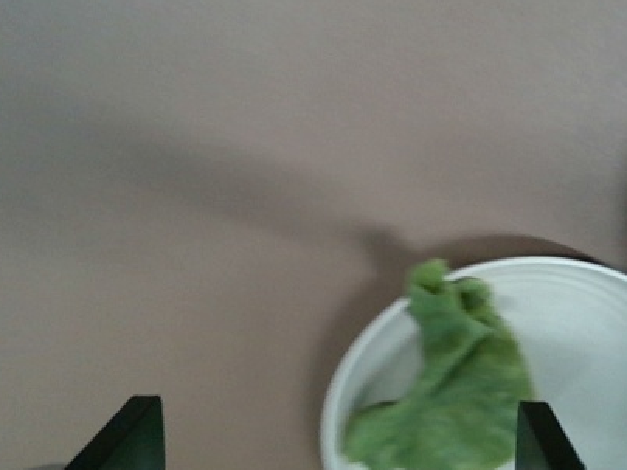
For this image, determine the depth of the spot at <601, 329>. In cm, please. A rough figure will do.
Estimated at 28 centimetres.
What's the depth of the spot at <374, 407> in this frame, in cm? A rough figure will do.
The camera is 31 centimetres from the spot at <374, 407>.
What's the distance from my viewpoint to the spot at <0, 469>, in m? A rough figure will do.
0.37 metres.
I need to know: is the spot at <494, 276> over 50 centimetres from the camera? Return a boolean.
False
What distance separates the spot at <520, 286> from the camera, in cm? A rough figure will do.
Its depth is about 28 centimetres.
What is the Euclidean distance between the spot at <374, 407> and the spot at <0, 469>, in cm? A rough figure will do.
~22 centimetres
